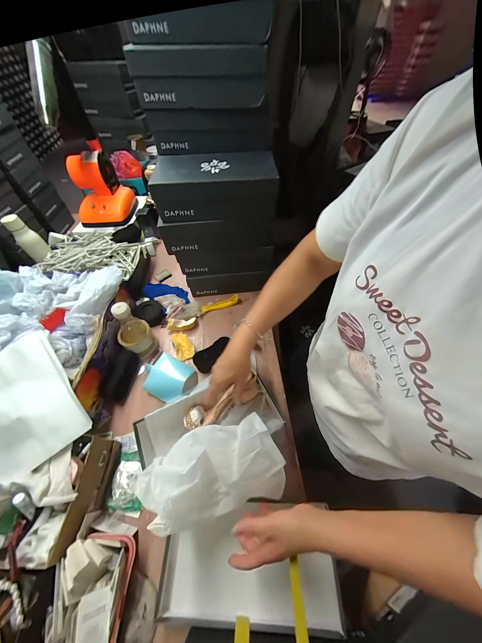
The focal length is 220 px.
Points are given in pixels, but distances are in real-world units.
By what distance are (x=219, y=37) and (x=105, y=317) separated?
623 millimetres

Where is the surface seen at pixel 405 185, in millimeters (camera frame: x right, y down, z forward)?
(155, -128, 208)

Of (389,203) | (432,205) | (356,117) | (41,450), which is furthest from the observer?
(356,117)

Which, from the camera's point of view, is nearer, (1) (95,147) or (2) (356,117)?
(1) (95,147)

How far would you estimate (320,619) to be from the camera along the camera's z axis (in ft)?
1.180

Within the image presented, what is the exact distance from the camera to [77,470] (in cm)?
39.7

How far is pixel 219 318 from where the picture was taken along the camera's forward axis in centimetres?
74.7

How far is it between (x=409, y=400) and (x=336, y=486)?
0.539m

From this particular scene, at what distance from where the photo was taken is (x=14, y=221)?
68.5 cm

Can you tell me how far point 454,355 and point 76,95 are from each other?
106.2cm

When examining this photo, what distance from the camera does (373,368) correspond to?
258 mm

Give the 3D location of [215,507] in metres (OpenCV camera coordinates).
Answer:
(-0.045, 0.330, 0.393)

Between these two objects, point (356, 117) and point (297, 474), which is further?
point (356, 117)

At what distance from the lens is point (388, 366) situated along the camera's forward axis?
0.773 ft

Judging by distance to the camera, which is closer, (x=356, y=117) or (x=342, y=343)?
(x=342, y=343)

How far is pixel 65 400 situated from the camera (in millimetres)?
424

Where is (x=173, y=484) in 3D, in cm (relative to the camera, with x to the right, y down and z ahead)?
(-10.8, 26.1, 35.3)

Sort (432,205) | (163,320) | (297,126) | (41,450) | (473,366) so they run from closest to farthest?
(473,366) → (432,205) → (41,450) → (163,320) → (297,126)

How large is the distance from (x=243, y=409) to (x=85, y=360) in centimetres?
37.1

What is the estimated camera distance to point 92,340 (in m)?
0.528

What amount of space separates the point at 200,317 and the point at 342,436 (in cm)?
51.1

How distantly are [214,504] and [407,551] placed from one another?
28.4 cm

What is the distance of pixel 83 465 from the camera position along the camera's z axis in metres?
0.405
